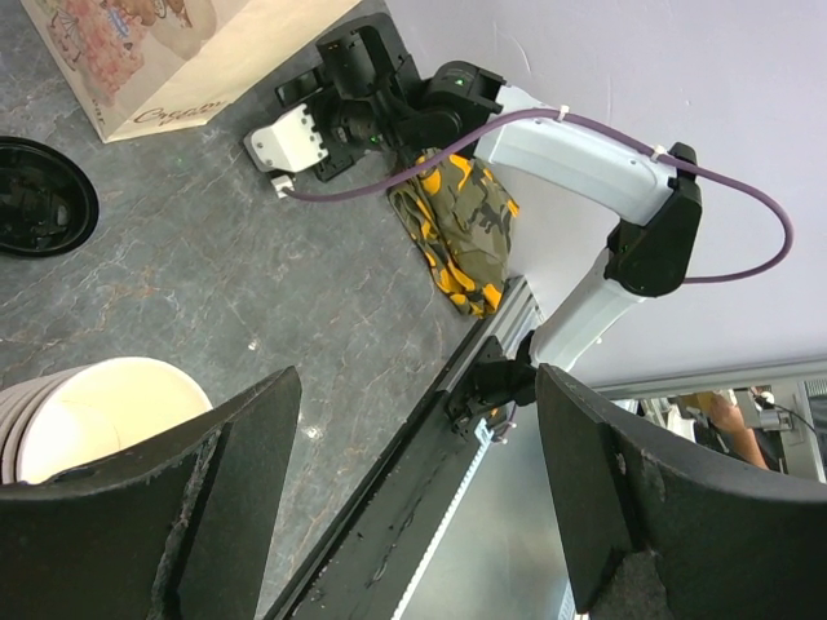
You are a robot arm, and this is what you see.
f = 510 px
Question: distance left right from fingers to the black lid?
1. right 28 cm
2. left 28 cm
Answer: 2

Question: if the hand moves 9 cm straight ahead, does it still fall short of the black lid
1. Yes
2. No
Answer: 1

